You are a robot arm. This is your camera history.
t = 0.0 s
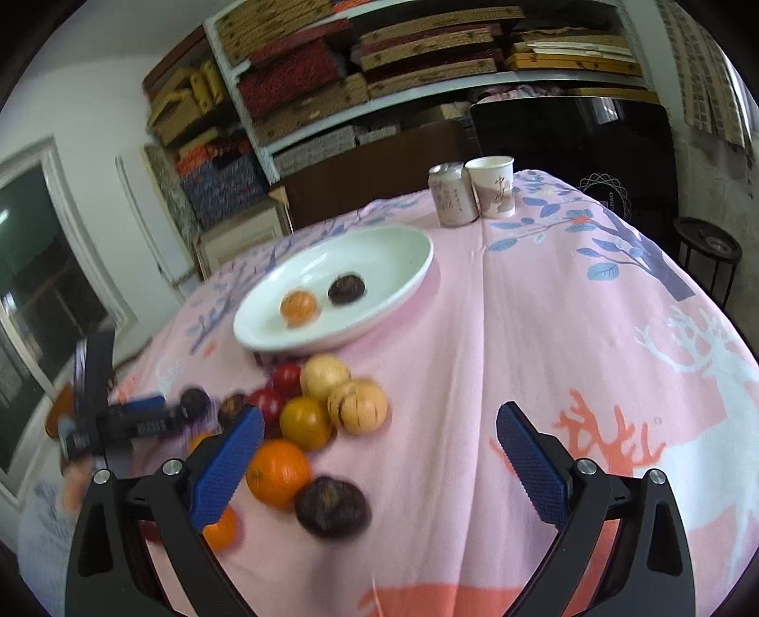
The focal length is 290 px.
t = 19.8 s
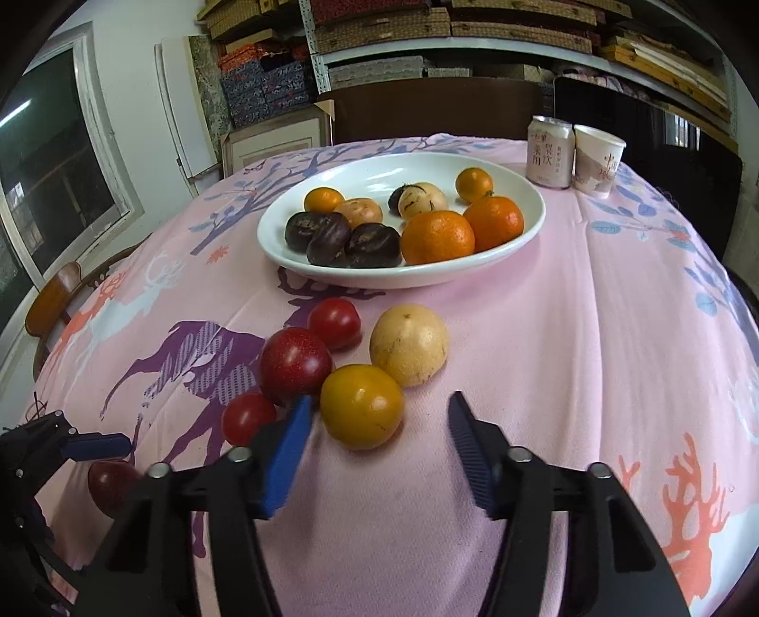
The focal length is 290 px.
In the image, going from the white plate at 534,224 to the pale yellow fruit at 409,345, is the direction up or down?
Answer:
down
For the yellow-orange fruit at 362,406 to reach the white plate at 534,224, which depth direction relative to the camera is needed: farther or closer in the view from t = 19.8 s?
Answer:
farther
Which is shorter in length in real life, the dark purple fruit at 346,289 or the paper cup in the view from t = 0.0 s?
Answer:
the dark purple fruit
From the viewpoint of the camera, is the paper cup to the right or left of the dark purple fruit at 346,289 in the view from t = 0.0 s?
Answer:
right
